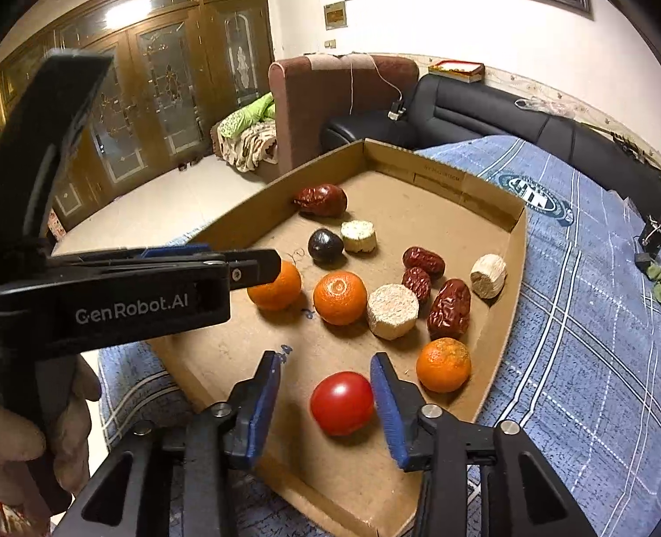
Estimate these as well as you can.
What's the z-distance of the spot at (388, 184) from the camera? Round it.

approximately 29 centimetres

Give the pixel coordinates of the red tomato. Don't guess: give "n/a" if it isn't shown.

(342, 403)

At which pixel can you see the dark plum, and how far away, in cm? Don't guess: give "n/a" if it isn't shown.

(325, 245), 20 centimetres

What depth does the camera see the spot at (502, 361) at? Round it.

approximately 15 centimetres

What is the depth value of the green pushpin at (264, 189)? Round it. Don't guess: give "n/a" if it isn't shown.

n/a

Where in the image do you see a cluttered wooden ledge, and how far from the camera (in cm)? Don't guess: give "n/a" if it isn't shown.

n/a

